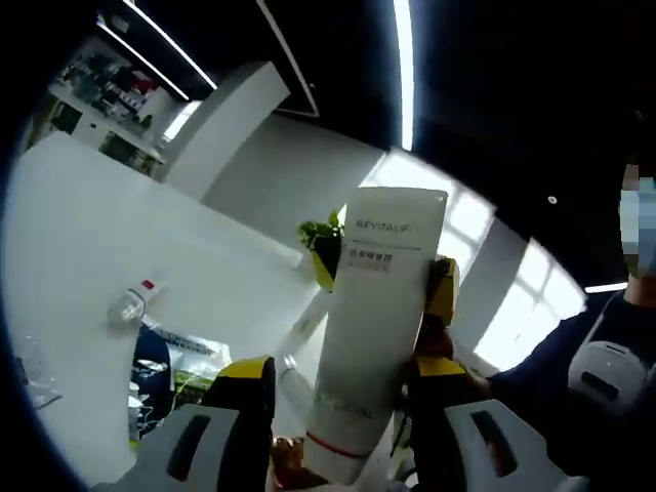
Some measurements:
Question: distance from camera to pixel (384,153)?
Answer: 2.67 meters, roughly.

Question: Please tell me the depth of pixel (461,134) as seen from the camera.
Answer: 1.91 meters.

Question: What's the range from the camera to pixel (288,104)?
Answer: I'd say 2.91 meters.

